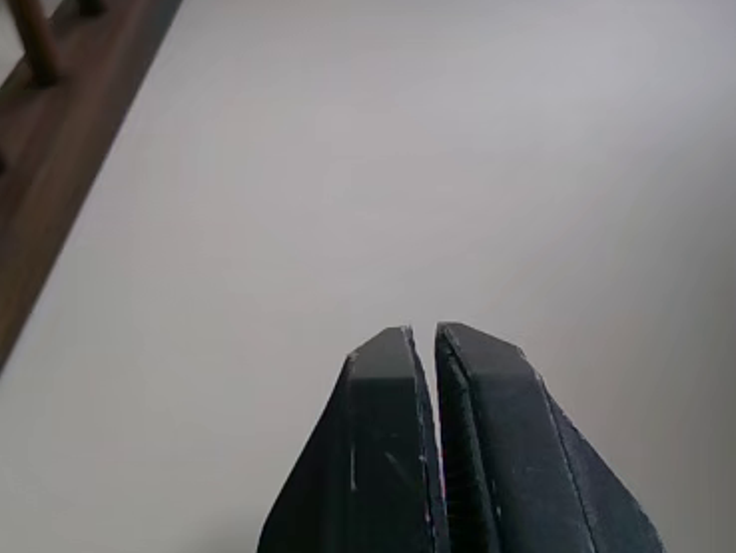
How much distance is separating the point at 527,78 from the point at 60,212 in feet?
0.45

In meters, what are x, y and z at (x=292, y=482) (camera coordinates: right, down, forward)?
(-0.007, 0.019, 0.072)

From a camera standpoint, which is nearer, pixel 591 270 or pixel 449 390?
pixel 449 390

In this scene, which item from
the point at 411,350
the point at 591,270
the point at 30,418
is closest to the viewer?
the point at 411,350

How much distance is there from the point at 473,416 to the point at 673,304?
0.359 ft

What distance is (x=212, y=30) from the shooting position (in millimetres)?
258

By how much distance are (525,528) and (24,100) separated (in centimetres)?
17.8

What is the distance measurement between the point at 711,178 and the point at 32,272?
16.5 centimetres

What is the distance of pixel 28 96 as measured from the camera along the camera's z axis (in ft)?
0.65

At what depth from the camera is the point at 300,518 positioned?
0.222ft

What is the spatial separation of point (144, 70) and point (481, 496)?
20.3cm

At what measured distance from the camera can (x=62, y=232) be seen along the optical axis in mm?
181

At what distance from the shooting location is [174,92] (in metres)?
0.23

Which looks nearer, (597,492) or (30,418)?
(597,492)

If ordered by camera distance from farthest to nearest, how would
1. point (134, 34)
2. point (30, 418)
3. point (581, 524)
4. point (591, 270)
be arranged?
point (134, 34), point (591, 270), point (30, 418), point (581, 524)

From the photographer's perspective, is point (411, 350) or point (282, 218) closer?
point (411, 350)

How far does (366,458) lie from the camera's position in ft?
0.23

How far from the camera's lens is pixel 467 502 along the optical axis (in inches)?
2.79

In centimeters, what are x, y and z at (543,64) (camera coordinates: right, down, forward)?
(5.3, -6.4, 24.1)

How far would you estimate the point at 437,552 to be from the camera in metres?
0.06

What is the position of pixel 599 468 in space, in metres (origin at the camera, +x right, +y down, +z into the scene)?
(0.021, 0.017, 0.071)

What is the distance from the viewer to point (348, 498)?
66 mm
